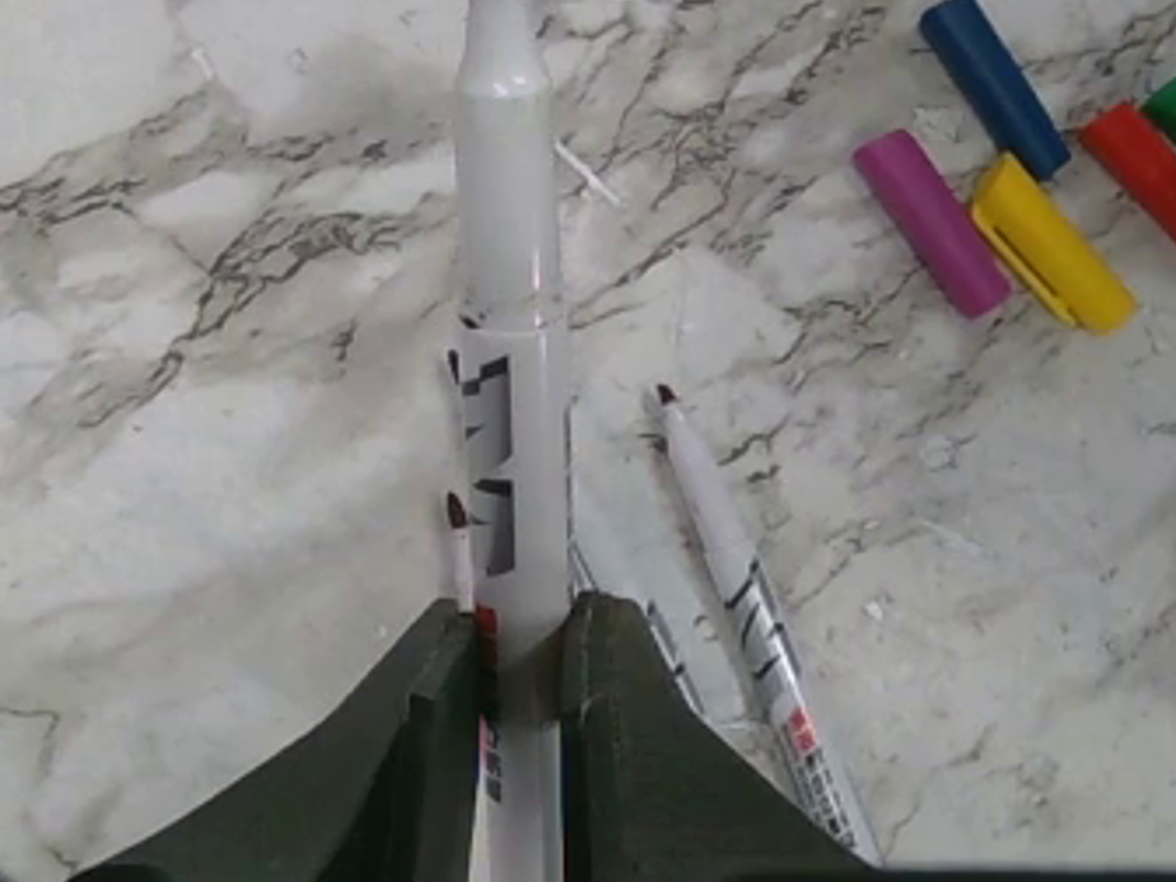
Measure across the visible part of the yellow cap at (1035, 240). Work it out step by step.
Actual span: about 4.1 cm
Edges: (984, 180), (1111, 329)
Apparent span = sqrt((1111 - 984)^2 + (329 - 180)^2) = 196 px
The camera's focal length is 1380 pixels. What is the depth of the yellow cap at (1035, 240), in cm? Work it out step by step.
Depth = focal length * actual span / apparent span = 1380 * 4.1 / 196 = 28.9 cm
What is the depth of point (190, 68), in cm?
24.9
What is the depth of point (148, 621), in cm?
24.2
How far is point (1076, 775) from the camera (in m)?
0.28
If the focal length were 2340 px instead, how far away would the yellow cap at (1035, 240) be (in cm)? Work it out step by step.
Depth = focal length * actual span / apparent span = 2340 * 4.1 / 196 = 48.9 cm
